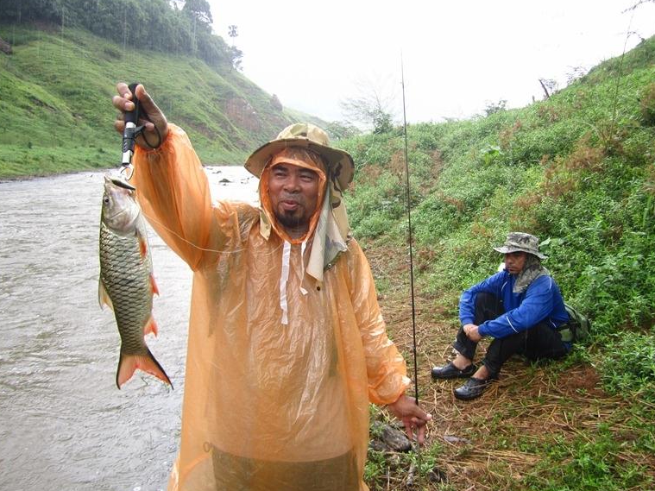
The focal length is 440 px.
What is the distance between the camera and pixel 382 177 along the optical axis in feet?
39.3

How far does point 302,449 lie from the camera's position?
1.86 m

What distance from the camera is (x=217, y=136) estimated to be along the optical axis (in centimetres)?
5390

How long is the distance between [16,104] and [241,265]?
120 feet

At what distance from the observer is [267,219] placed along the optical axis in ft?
6.26

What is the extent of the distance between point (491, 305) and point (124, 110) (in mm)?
3543

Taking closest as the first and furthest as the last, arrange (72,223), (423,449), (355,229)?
(423,449) < (355,229) < (72,223)

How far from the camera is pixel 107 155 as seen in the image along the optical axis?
29.7 meters

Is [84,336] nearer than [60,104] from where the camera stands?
Yes

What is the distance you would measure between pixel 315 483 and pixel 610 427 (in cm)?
212

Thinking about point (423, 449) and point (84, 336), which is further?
point (84, 336)

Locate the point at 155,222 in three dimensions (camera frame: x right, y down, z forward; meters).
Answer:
(-0.68, -0.09, 1.75)

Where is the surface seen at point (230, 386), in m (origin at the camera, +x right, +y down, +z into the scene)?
(-0.41, 0.59, 1.86)

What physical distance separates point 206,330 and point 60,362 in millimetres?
3835

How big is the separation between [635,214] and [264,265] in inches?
178

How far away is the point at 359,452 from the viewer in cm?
208

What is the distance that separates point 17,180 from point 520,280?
2093 cm

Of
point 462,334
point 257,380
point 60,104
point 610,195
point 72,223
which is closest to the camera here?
point 257,380

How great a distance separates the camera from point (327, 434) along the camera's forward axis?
1900 millimetres

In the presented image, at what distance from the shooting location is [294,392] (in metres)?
1.85

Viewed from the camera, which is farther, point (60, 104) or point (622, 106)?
point (60, 104)

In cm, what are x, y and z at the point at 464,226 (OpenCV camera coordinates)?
(228, -32, 729)

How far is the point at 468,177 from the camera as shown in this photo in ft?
29.6
